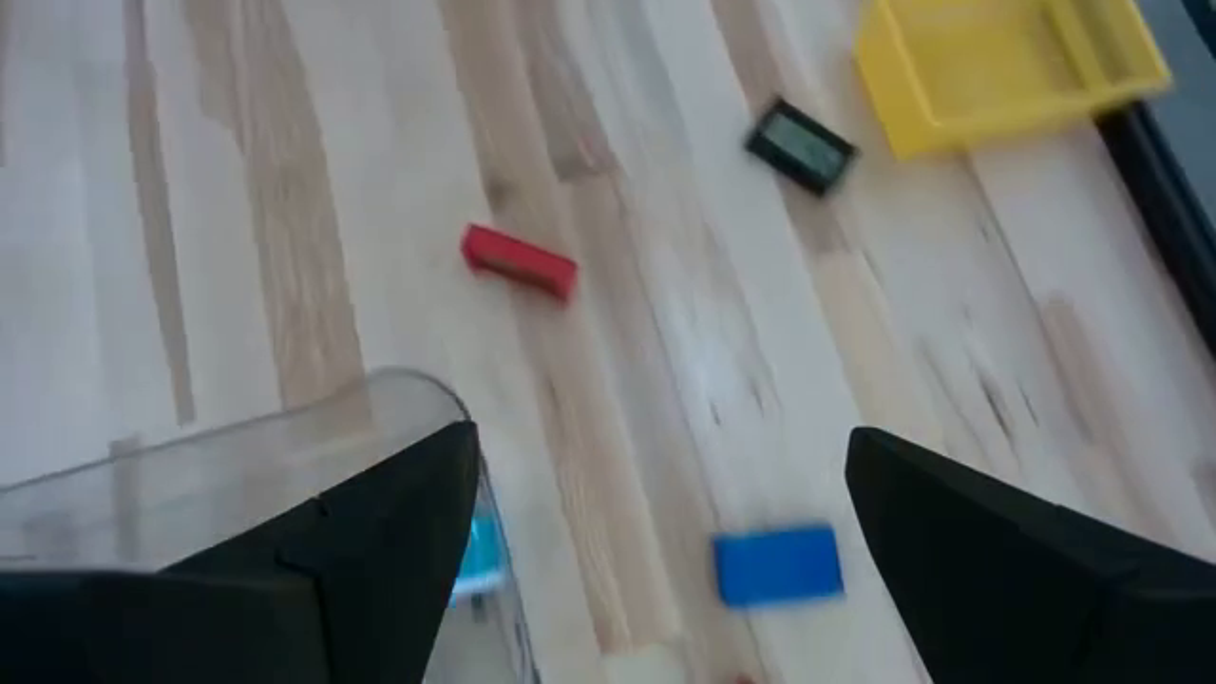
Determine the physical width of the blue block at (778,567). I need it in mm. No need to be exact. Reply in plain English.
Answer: It's about 37 millimeters across.
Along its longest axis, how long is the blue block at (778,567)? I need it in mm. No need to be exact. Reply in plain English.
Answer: I'd guess 64 millimeters.
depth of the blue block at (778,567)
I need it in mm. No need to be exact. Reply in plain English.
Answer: It's roughly 313 millimeters from the lens.
